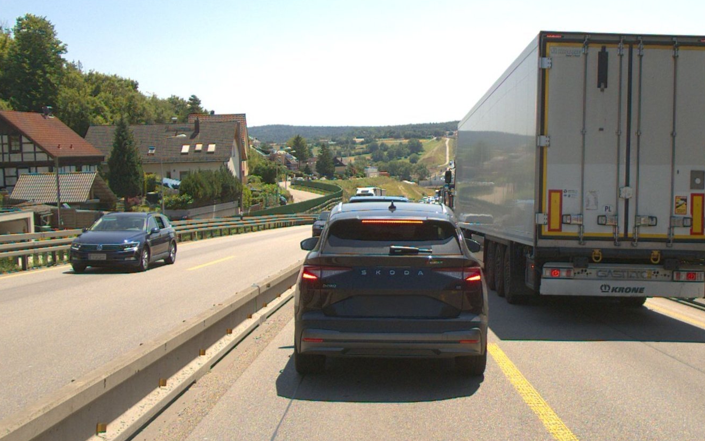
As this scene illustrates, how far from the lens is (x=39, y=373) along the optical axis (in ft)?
28.4

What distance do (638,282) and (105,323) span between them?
24.4 ft

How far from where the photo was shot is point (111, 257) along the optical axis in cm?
2278

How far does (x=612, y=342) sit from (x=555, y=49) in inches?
151

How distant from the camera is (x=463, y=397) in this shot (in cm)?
719

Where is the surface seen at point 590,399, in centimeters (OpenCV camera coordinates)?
(199, 142, 710)

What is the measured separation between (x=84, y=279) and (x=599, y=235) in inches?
501

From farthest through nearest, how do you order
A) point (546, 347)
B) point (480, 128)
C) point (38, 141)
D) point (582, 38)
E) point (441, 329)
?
point (38, 141) > point (480, 128) > point (582, 38) > point (546, 347) > point (441, 329)

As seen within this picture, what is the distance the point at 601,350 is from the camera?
9549 millimetres

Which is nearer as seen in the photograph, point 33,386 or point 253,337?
point 33,386

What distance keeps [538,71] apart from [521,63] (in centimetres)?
165

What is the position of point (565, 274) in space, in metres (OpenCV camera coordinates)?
(2.92, 0.70, 11.66)

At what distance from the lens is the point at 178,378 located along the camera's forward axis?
7.48 m

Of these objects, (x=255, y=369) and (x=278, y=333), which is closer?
(x=255, y=369)

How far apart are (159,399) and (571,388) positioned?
11.7ft

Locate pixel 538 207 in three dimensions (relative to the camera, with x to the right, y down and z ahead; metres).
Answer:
(2.58, -0.18, 11.85)

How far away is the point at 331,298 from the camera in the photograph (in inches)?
283

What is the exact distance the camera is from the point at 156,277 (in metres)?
20.4

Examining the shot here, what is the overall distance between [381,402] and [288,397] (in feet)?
2.53

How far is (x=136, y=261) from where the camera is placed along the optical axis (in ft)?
74.4

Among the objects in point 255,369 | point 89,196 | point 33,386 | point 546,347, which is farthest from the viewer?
point 89,196

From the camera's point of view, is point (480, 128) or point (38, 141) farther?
point (38, 141)

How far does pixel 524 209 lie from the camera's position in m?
13.3
